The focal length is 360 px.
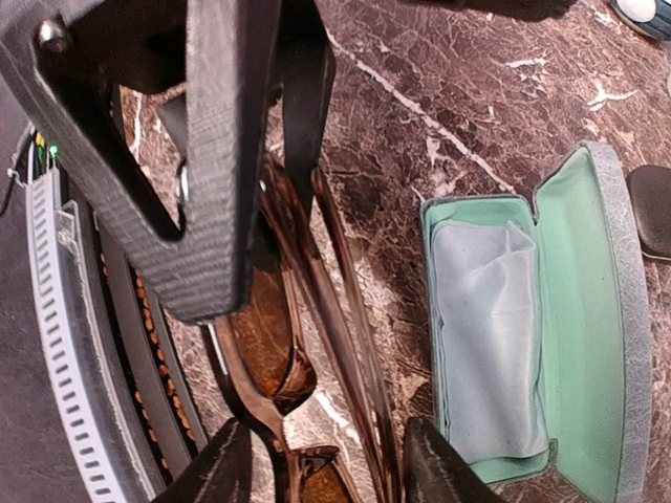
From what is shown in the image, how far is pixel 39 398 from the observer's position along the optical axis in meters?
0.212

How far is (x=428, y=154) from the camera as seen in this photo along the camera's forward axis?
0.711ft

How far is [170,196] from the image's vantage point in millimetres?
237

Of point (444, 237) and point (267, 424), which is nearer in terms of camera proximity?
point (267, 424)

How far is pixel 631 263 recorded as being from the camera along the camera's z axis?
0.340ft

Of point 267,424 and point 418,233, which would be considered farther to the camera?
point 418,233

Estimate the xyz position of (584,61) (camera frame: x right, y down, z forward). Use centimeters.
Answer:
(21.7, -16.0, 21.8)

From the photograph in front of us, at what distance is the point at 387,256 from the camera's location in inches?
8.08

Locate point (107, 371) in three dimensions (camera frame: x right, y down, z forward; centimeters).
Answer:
(-15.2, 8.3, 21.0)

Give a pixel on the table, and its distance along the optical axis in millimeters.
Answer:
[440, 105], 224 millimeters

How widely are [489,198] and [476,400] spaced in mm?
112

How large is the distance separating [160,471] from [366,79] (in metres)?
0.307

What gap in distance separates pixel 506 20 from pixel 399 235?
221mm

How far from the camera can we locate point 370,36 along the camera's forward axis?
9.77 inches

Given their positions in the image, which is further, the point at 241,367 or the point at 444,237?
the point at 444,237

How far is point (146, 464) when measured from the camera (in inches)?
7.54

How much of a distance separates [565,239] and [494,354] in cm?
7.2

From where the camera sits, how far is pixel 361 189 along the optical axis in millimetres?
217

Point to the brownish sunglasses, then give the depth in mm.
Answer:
(275, 362), 80 mm
